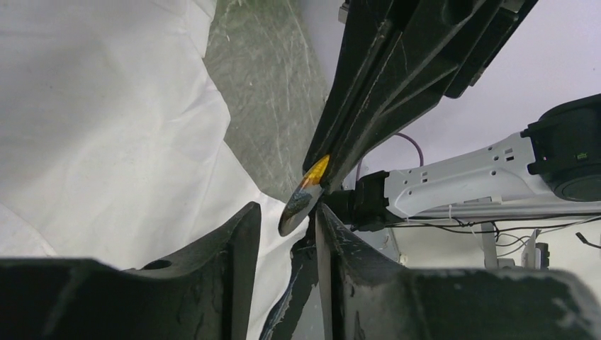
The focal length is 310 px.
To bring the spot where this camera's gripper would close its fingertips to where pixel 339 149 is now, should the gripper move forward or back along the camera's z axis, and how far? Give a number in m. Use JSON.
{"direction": "back", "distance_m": 0.028}

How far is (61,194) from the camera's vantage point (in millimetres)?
228

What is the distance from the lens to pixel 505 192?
0.36 metres

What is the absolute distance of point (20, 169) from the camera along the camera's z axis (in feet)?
0.69

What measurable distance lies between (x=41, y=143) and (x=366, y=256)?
254mm

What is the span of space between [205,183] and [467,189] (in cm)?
32.1

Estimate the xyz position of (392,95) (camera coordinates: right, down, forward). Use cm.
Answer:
(3.4, -2.8, 11.1)

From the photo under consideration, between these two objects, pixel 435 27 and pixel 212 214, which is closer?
pixel 435 27

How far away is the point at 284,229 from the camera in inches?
5.06

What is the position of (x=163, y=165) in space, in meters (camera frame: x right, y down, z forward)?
(-0.136, -0.007, 0.304)

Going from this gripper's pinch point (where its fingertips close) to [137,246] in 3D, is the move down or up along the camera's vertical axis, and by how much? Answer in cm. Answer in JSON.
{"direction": "down", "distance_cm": 4.9}

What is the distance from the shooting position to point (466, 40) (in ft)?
0.40

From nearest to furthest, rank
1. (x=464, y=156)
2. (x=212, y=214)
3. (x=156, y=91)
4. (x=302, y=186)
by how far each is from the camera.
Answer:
1. (x=302, y=186)
2. (x=156, y=91)
3. (x=212, y=214)
4. (x=464, y=156)

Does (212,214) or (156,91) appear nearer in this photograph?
(156,91)

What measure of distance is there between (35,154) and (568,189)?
477 millimetres

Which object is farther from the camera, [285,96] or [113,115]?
[285,96]

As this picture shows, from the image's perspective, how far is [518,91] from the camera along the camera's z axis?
0.61m

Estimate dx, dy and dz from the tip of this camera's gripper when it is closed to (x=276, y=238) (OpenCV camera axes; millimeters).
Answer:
(-25, 69, 249)

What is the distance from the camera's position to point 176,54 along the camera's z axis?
0.32 meters

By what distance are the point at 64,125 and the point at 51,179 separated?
4.4 cm

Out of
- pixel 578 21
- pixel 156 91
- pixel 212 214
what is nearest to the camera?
pixel 156 91

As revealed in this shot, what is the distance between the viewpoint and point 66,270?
0.03 meters

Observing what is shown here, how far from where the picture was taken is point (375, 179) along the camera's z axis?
0.49 metres

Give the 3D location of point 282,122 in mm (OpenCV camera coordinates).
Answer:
(-29, -81, 508)

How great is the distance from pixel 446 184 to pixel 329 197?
200 millimetres

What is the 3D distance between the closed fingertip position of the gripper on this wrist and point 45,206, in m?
0.19

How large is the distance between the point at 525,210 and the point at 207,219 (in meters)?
0.72
